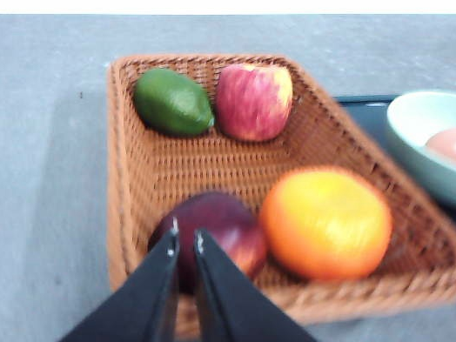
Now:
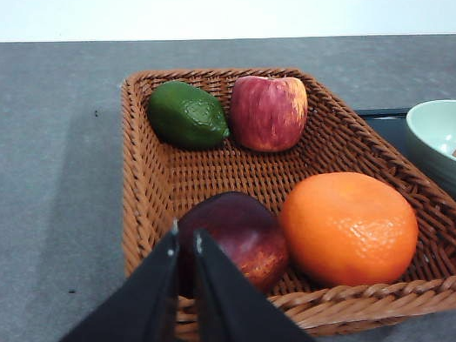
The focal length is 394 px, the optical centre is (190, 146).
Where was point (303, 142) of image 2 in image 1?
[286, 131]
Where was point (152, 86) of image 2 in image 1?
[138, 72]
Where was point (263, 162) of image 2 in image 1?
[247, 151]
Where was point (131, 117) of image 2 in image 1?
[116, 108]
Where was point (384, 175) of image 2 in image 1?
[362, 172]
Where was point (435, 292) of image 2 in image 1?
[402, 294]
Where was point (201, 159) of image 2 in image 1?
[186, 148]
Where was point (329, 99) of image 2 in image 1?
[313, 91]
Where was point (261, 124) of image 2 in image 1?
[246, 115]
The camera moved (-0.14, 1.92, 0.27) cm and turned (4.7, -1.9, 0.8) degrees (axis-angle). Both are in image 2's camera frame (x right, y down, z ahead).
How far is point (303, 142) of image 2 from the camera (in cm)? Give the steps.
In image 1: (286, 131)
Lens distortion: small
Corrected for the turn = (286, 131) rotated by (-4.7, 1.9, -0.8) degrees = (300, 162)
Shift in y = 162 - 142 = 20 px
Pixels from centre = 162 - 146 = 16 px
Depth = (focal length * move down - pixels from centre * move ahead) / shift = (394 * 1.92 - 16 * 0.27) / 20 = (756.48 - 4.32) / 20 = 752.16 / 20 = 37.6 cm
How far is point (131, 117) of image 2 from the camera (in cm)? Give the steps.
In image 1: (116, 108)
Lens distortion: small
Corrected for the turn = (116, 108) rotated by (-4.7, 1.9, -0.8) degrees = (129, 141)
Shift in y = 141 - 117 = 24 px
Pixels from centre = 141 - 146 = -5 px
Depth = (focal length * move down - pixels from centre * move ahead) / shift = (394 * 1.92 - (-5) * 0.27) / 24 = (756.48 - (-1.35)) / 24 = 757.83 / 24 = 31.6 cm
